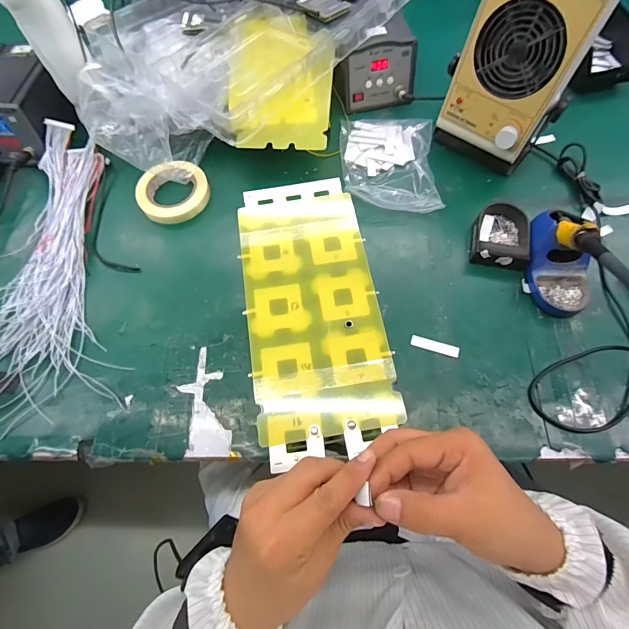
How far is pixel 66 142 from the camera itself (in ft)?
2.109

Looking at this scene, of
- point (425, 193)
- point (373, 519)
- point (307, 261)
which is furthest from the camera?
point (425, 193)

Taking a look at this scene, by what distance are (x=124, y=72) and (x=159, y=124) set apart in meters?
0.111

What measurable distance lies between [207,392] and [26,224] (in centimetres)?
43.6

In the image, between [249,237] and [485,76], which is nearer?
[249,237]

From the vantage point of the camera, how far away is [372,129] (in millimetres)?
662

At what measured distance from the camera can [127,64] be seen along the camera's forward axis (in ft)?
1.956

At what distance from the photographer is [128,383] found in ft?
1.675

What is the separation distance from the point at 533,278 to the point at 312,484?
448mm

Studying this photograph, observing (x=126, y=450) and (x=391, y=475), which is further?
(x=126, y=450)

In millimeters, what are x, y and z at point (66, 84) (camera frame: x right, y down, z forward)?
(-406, -375, 610)

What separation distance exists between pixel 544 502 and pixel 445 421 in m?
0.194

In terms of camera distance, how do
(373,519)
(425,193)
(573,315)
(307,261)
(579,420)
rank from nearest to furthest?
(373,519)
(307,261)
(579,420)
(573,315)
(425,193)

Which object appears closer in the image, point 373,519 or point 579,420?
point 373,519

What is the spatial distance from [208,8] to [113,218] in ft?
1.319

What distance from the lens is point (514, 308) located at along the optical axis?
0.529m

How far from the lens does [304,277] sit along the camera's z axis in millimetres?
409

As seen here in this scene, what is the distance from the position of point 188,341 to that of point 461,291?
1.307 ft

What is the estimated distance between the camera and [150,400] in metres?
0.498

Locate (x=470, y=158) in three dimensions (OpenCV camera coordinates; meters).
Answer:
(0.265, -0.265, 0.636)

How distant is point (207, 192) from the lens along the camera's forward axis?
2.050ft

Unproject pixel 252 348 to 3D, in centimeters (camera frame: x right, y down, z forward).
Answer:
(-6.2, 3.4, 37.7)

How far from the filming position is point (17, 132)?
62.2cm
